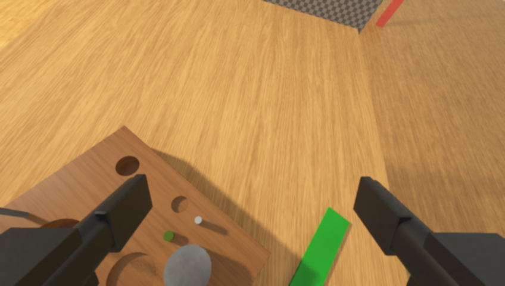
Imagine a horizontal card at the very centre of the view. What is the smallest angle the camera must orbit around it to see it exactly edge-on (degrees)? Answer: 61
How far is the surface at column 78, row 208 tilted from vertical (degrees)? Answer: 90
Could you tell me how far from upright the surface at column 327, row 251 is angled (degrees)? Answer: 90
